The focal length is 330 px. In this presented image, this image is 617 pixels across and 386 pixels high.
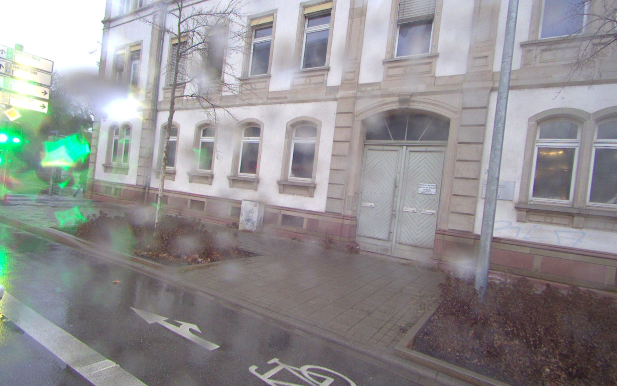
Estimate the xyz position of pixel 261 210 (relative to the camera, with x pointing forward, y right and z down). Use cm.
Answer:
(1133, -162, 57)

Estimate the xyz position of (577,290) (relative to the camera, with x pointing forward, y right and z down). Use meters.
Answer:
(6.80, 5.68, 1.98)

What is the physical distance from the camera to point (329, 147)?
1038 centimetres

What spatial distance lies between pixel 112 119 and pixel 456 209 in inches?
668

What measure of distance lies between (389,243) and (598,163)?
507 centimetres

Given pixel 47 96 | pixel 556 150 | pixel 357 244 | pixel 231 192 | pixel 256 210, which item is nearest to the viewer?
pixel 556 150

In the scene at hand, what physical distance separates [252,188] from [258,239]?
242 centimetres

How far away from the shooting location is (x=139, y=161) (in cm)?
1548

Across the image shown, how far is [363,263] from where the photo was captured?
8109 mm

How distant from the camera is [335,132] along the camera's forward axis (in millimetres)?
10309

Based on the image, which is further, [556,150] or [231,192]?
[231,192]

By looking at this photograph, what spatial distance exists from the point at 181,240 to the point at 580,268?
8.67 metres

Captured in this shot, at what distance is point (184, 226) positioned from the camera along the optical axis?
276 inches

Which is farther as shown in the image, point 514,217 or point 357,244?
point 357,244

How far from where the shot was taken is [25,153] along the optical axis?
196ft

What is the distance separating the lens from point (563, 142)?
24.2 ft

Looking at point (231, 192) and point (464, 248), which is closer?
point (464, 248)

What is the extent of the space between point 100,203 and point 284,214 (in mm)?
10776

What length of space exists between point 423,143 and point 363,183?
2.07m

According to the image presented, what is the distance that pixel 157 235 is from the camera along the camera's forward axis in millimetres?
7712

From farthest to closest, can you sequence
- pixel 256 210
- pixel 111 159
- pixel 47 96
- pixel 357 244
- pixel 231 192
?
pixel 111 159 → pixel 47 96 → pixel 231 192 → pixel 256 210 → pixel 357 244

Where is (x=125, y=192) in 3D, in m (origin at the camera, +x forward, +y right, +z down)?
(16.10, -8.90, -0.03)

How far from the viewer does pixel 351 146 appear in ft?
32.7
